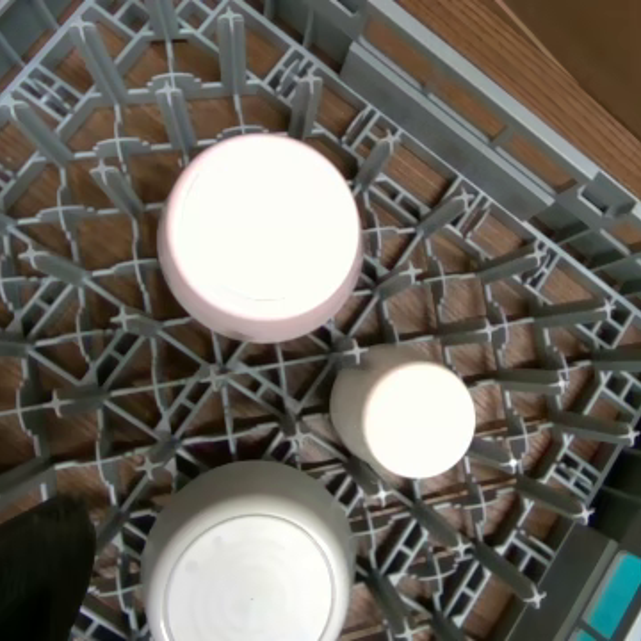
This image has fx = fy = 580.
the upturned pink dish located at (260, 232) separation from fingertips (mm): 226
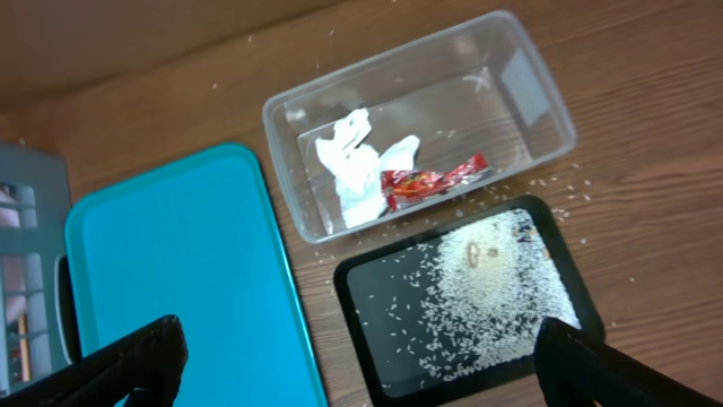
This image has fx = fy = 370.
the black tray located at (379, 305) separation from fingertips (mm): 386
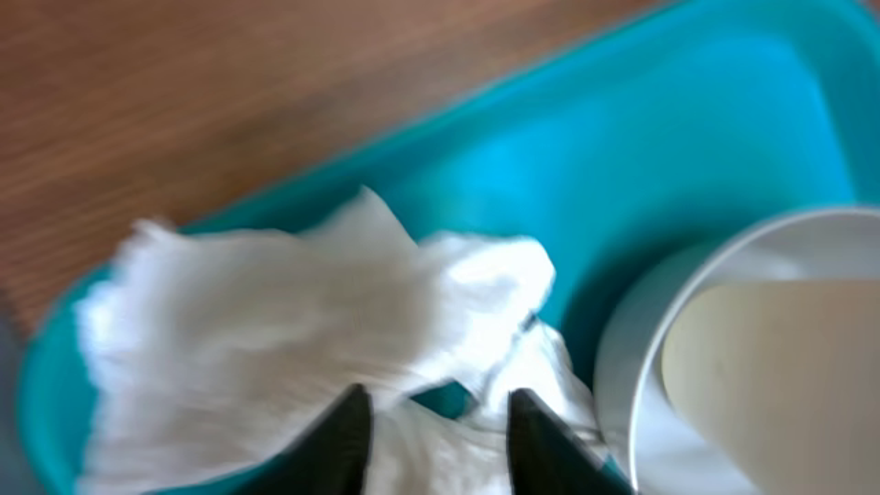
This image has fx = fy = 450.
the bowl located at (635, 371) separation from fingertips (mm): 62
